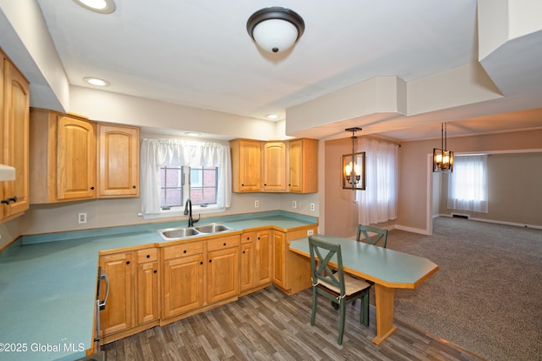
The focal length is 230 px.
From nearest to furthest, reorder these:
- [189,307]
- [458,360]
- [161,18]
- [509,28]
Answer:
[509,28] < [161,18] < [458,360] < [189,307]

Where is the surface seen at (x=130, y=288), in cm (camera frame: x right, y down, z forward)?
(-141, 109, 231)

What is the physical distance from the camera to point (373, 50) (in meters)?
1.62

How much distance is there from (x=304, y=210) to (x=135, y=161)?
2490 mm

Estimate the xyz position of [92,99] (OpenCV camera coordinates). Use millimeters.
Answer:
(-1873, -851, 2393)

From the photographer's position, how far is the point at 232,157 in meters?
3.64

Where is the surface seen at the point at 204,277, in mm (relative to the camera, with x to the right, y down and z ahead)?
(-793, 1165, 2738)

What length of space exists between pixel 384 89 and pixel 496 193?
27.3ft

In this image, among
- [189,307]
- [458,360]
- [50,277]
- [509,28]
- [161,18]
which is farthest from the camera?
[189,307]

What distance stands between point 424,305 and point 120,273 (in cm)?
353

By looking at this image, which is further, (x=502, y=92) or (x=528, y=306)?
(x=528, y=306)

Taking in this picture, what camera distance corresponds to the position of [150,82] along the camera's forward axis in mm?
2224

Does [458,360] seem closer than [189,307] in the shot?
Yes

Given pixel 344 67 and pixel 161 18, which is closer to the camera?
pixel 161 18

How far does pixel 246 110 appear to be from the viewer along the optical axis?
3106 millimetres

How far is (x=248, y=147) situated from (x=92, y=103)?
193 cm

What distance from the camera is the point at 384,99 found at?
2.00 metres

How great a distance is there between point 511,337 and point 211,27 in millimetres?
3867

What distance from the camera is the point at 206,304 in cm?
275

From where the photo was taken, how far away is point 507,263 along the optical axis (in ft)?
13.7

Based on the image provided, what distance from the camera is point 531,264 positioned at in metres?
4.08

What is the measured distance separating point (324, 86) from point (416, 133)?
13.3 feet

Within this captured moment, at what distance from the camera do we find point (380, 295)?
2215mm
